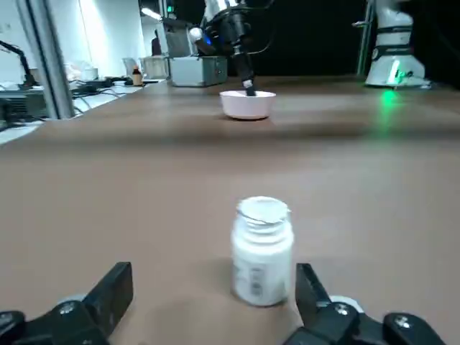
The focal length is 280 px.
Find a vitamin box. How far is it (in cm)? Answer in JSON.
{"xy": [262, 251], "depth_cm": 14.5}
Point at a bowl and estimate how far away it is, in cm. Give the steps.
Location: (248, 104)
Opposite edges: (222, 104), (271, 104)
Size in pixels = 271 − 222 = 49 px
True size ≈ 10.2 cm
Distance from the camera = focal length × true size / size in pixels = 280 × 10.2 / 49 = 58.3 cm
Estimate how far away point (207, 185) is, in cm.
30.9
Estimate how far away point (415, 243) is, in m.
0.206
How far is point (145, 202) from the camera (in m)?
0.276
